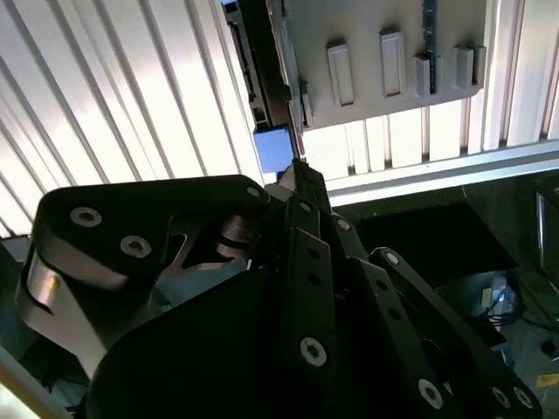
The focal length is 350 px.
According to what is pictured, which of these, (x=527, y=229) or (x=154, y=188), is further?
(x=527, y=229)

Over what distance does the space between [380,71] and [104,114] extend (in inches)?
11.01

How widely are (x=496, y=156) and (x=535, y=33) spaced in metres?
0.118

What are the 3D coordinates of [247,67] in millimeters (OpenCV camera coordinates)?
(-16, -75, 183)

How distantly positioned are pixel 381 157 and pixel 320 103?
9.3 centimetres

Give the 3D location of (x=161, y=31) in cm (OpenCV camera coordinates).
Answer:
(-10.7, -16.1, 31.4)

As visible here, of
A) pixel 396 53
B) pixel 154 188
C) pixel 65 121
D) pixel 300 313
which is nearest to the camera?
pixel 300 313

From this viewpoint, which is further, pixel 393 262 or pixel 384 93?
pixel 384 93

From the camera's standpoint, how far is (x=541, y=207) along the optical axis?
116.2 centimetres

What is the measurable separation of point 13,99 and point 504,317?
139.2cm

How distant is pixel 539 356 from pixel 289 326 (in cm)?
209.8

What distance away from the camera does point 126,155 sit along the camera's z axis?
0.382 metres

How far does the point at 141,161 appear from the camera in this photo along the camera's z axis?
0.386m

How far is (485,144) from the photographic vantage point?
0.359 m

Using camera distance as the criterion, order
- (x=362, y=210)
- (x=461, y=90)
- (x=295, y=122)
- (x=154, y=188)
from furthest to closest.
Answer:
1. (x=362, y=210)
2. (x=461, y=90)
3. (x=295, y=122)
4. (x=154, y=188)

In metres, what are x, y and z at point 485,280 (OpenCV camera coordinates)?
(0.625, 0.221, 1.035)

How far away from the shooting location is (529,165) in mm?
368

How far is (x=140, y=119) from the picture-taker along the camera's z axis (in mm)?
360

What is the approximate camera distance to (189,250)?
10.1 cm

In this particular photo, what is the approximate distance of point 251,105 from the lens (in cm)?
19.4

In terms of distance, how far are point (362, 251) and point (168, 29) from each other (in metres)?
0.295

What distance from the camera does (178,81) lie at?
0.338m

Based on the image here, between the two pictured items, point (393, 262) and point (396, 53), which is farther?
point (396, 53)
